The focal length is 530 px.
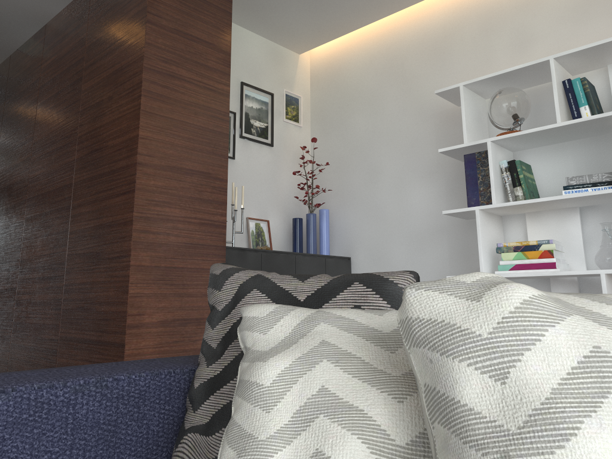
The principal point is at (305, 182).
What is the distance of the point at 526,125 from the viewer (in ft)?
9.88

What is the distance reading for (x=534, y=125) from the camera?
298cm

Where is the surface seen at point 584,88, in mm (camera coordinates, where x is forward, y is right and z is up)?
(2619, 1383, 465)

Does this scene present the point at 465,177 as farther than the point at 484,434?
Yes

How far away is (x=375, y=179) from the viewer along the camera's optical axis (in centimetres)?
369

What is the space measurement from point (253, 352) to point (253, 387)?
73 mm

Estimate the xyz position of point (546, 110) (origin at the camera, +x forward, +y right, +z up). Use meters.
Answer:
(2.95, 1.34, 0.40)

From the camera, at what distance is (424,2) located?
3635 mm

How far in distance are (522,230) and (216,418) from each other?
8.20 feet

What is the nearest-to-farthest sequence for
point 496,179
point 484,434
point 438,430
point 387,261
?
1. point 484,434
2. point 438,430
3. point 496,179
4. point 387,261

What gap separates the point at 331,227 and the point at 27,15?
8.51ft

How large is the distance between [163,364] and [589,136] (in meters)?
2.56

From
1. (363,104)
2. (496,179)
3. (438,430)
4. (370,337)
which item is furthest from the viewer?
(363,104)

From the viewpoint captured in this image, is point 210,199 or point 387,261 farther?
point 387,261

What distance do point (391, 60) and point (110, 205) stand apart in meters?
2.17

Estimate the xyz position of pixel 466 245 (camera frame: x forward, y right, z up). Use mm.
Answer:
(3147, 957, -375)

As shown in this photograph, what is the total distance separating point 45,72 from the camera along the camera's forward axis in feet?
11.8

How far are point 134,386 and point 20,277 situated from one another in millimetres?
2903

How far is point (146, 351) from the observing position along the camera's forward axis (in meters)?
2.42

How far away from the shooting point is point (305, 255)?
338 centimetres

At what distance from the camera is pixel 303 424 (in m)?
0.61

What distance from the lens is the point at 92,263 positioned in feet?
8.82

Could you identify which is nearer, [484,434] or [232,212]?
[484,434]
